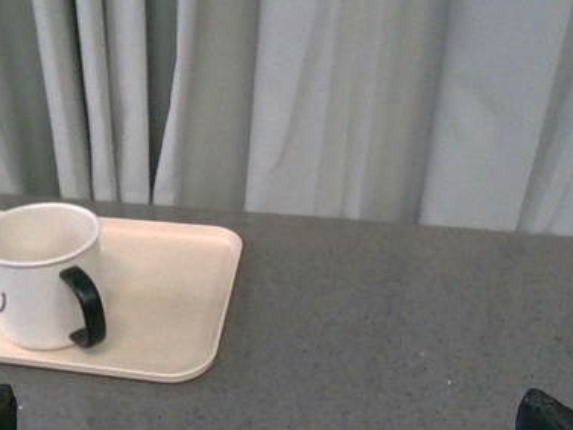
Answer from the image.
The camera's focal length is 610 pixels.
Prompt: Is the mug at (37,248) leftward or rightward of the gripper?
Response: left

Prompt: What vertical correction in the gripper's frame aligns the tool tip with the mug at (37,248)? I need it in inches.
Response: 6.7 down

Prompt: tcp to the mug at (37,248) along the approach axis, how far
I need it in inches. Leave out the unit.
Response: 14.7

